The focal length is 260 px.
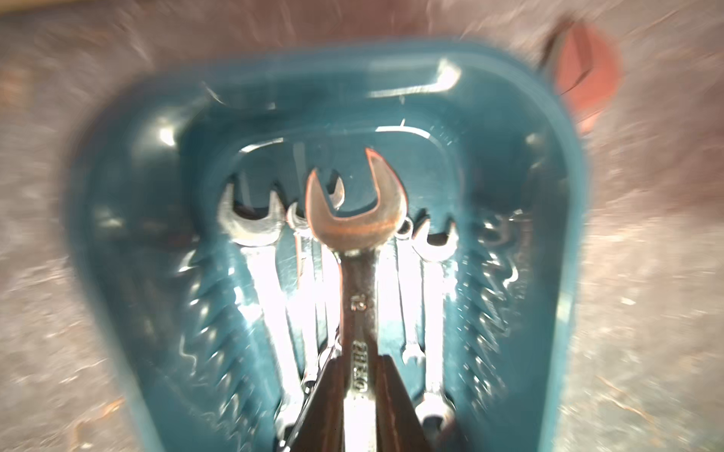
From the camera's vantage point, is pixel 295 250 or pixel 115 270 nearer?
pixel 115 270

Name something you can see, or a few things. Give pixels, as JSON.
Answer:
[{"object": "open-end wrench", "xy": [353, 219]}]

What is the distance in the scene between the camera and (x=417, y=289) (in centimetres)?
16.0

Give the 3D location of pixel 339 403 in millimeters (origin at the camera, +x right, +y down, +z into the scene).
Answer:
(-6, 47, 72)

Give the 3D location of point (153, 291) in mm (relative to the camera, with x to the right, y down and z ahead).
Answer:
(-81, 24, 99)

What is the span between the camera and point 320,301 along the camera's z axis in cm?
15.7

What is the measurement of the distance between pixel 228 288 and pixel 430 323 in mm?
124

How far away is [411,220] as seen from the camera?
14.6cm

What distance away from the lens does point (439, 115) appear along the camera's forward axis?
0.410 ft

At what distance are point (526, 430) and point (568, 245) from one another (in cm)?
9.5

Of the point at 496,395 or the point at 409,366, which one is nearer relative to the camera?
the point at 496,395

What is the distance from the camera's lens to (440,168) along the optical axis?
0.459ft

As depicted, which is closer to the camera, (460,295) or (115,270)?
(115,270)

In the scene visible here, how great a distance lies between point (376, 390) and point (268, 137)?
0.374ft

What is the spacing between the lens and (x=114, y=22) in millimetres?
113

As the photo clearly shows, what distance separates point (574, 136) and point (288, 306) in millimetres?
153

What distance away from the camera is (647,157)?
15.0 centimetres

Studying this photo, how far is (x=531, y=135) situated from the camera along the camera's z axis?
88 millimetres
